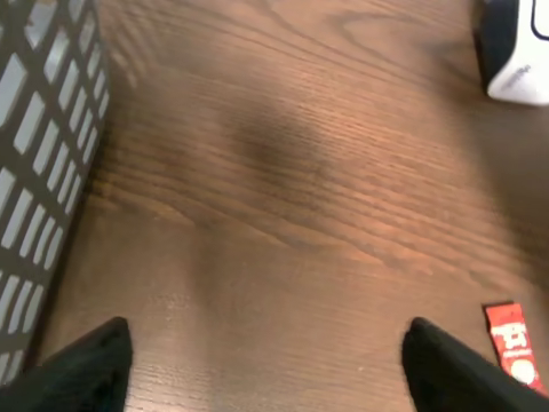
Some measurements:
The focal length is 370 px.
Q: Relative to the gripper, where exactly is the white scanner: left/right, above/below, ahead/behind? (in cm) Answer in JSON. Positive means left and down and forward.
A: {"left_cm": -26.0, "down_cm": -6.5, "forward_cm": 31.2}
